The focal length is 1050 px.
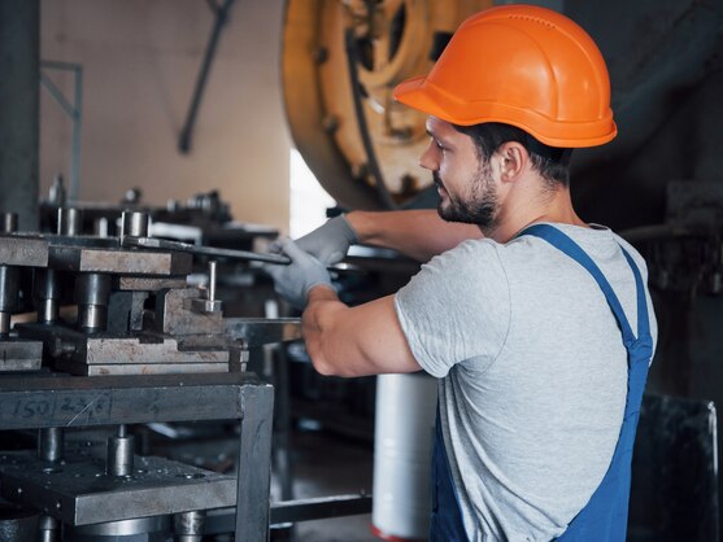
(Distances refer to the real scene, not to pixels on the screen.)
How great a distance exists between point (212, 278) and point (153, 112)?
678cm

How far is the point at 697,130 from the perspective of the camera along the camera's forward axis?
203 cm

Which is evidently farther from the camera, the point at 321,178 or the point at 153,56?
the point at 153,56

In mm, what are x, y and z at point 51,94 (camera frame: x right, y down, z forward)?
(-2197, -1255, 7464)

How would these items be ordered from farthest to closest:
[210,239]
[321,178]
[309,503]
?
1. [210,239]
2. [321,178]
3. [309,503]

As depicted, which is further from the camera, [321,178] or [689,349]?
[321,178]

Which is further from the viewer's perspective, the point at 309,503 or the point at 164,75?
the point at 164,75

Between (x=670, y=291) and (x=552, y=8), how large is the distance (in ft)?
1.97

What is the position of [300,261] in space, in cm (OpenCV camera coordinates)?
(-9, -1, 155)

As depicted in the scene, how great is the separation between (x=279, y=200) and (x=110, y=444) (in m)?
7.13

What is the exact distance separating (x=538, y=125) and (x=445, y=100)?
0.13 meters

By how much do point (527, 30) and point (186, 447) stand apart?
2.52 m

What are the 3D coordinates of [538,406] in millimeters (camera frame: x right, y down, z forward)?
(210, 161, 1246)

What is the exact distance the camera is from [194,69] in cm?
813

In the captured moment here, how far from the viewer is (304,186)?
865cm

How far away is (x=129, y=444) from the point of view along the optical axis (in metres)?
1.38

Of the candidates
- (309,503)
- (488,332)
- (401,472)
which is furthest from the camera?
(401,472)

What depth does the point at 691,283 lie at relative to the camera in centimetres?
200

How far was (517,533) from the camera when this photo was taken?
4.19 feet

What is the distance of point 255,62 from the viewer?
8307mm

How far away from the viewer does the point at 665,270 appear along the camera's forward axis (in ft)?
6.67

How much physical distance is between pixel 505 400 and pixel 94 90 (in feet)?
22.9

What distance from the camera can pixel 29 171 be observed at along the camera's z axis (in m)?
3.26
